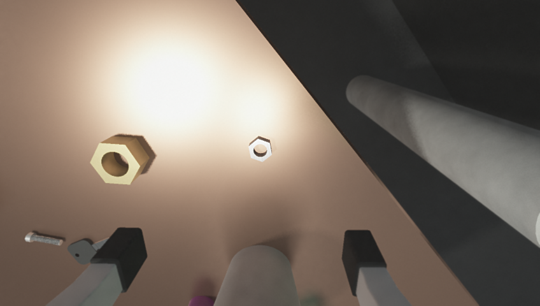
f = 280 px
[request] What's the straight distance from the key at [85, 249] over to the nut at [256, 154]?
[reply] My estimate is 7.3 inches.
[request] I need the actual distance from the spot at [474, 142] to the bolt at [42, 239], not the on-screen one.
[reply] ~17.0 inches
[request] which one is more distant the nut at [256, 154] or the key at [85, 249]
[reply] That's the key.
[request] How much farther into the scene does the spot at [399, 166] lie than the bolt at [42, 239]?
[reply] Close to 25.0 inches.
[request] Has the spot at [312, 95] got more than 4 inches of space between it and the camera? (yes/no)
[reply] yes
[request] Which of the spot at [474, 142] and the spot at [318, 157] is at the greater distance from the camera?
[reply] The spot at [474, 142] is farther.
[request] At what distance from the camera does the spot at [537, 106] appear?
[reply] Depth: 20.0 inches.
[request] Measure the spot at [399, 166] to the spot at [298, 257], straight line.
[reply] The distance is about 29.0 inches.
